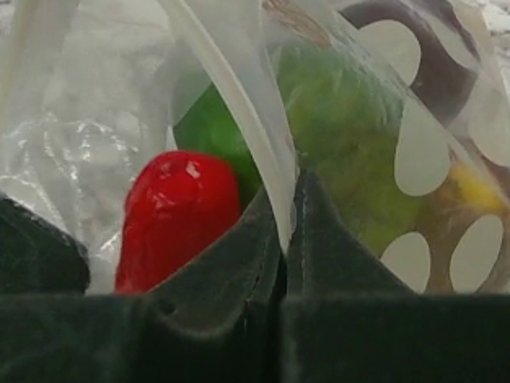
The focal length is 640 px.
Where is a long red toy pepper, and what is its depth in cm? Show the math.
Location: (181, 202)
Edges: (121, 250), (228, 164)
Span in pixels = √((228 - 121)² + (250 - 164)²) = 137 px
Physical span ≈ 3.2 cm
Distance = focal length × physical span / span in pixels = 640 × 3.2 / 137 = 14.9 cm
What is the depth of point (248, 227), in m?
0.106
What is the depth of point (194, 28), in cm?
13.4
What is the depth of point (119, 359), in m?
0.033
